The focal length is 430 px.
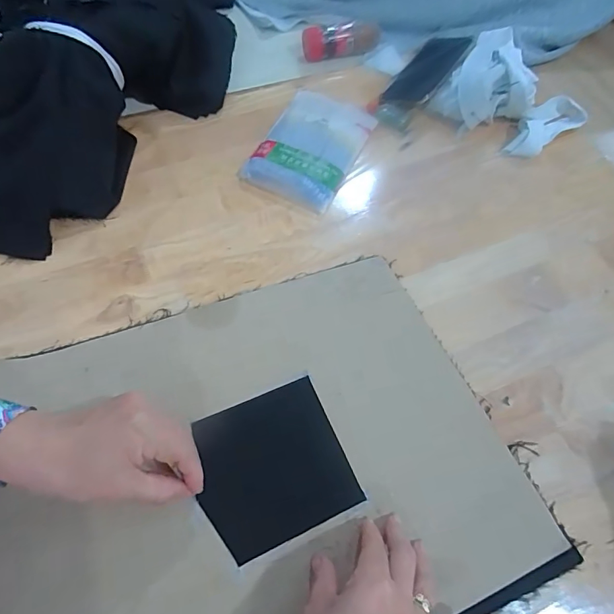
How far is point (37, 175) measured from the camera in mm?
442

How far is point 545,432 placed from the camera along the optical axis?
39.1 cm

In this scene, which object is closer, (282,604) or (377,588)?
(377,588)

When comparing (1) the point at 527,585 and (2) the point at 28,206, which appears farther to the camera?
(2) the point at 28,206

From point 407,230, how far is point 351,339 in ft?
0.505

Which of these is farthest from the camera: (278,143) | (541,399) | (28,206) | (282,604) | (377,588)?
(278,143)

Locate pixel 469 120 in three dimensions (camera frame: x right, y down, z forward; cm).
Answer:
(21.1, -24.3, 56.5)

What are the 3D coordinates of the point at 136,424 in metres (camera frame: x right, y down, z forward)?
(-0.112, 0.077, 0.286)

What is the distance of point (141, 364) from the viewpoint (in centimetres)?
39.4

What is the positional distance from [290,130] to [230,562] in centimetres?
46.6

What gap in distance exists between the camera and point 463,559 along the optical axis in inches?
13.15

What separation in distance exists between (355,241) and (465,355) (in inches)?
6.56

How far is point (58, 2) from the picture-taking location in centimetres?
45.3

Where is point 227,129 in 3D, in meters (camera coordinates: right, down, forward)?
(-0.102, -0.229, 0.556)

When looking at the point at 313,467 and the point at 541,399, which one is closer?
the point at 313,467

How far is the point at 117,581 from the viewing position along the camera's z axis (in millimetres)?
319

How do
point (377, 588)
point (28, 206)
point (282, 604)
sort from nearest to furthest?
point (377, 588) → point (282, 604) → point (28, 206)

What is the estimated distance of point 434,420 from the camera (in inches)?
15.30

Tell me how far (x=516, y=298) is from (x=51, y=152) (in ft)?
1.630

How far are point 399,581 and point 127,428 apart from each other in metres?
0.202

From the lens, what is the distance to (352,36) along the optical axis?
2.046ft

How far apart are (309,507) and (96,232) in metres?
0.355

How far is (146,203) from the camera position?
0.492 metres
